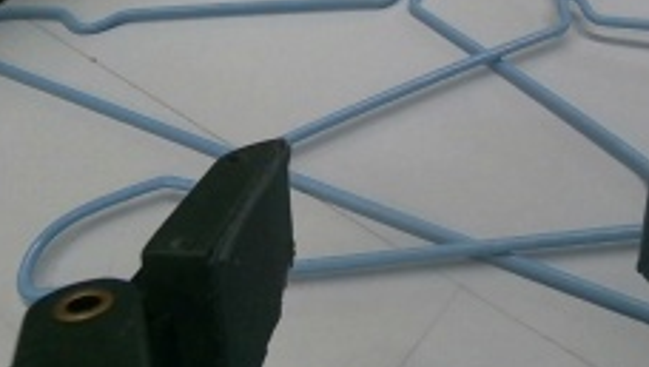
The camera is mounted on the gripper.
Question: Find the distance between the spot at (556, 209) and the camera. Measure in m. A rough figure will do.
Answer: roughly 0.19 m

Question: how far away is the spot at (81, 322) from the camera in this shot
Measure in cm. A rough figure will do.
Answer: roughly 7 cm

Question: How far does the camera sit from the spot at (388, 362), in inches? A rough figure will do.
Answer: roughly 7 in

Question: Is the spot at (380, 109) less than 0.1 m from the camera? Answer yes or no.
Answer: no

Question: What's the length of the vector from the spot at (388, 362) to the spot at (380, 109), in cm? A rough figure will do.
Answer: roughly 10 cm

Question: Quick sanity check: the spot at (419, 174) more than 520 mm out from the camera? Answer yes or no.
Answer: no

